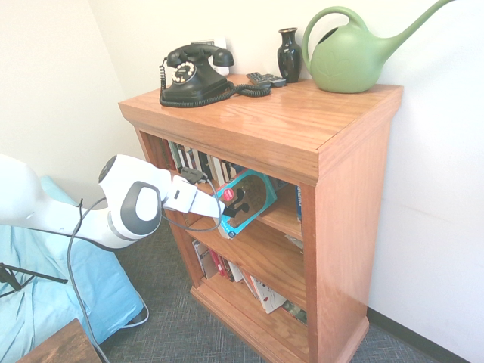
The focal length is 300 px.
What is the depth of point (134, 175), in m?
0.606
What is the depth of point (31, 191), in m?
0.472
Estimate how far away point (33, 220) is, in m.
0.512
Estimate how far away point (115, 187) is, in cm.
58.4
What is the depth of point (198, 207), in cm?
65.1
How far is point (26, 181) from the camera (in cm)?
46.3
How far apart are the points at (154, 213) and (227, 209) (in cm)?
23.7
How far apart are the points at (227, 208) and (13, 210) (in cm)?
45.4
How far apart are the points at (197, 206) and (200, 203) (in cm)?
0.9
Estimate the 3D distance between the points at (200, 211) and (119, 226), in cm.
16.8
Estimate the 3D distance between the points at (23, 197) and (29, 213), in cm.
3.8
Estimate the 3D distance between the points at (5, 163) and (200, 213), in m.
0.350
